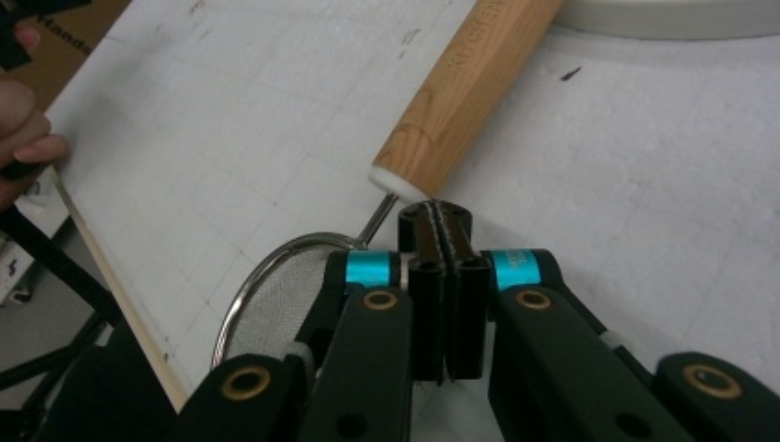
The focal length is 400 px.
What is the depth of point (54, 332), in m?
1.42
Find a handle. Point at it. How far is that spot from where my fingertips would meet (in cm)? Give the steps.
Where the fingertips would meet: pixel (420, 251), depth ≈ 11.2 cm
Handle: pixel (499, 34), depth ≈ 11.2 cm
Ahead = object depth - fingertip depth = 11.2 - 11.2 = 0.0 cm
Right of the fingertips ≈ 2.2 cm
Down from the fingertips ≈ -6.1 cm
Total distance = √(ahead² + right² + down²) = √(0.0² + 2.2² + (-6.1)²) = 6.5 cm
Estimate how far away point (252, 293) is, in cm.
13.4
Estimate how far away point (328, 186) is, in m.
0.15
